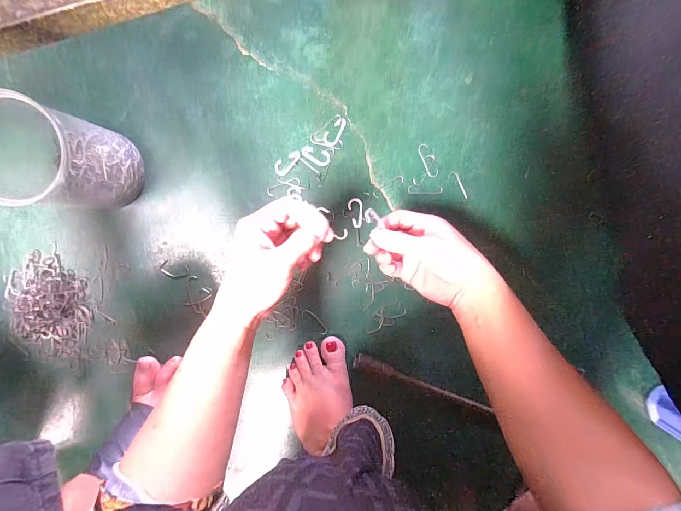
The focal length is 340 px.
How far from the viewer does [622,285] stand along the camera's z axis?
0.353m

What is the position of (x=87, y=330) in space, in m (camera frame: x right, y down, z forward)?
(-0.340, 0.101, 0.451)

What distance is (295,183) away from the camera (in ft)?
1.401

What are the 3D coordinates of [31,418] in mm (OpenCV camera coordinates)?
(-424, 224, 461)

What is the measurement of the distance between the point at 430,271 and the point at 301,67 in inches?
11.64

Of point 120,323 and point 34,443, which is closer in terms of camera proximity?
point 34,443

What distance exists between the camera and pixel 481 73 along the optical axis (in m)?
0.412

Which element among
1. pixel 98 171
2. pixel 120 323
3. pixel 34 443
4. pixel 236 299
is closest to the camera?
pixel 236 299

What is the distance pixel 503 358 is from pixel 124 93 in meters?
0.520

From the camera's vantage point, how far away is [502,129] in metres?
0.414

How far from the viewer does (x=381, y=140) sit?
423 millimetres

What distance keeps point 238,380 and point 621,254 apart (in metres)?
0.398

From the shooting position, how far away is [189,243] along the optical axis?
438mm

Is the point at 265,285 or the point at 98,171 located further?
the point at 98,171

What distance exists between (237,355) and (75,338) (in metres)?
0.327

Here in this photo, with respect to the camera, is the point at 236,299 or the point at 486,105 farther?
the point at 486,105

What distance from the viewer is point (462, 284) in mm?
305

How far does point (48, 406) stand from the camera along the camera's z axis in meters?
0.462

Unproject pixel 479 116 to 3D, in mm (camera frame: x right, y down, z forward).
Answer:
(172, -173, 418)

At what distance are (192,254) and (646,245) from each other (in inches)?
19.79

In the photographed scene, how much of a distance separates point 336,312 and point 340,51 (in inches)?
12.95

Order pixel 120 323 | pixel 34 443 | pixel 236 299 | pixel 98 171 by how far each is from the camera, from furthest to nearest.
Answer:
pixel 120 323
pixel 98 171
pixel 34 443
pixel 236 299

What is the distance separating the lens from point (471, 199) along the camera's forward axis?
0.428 metres
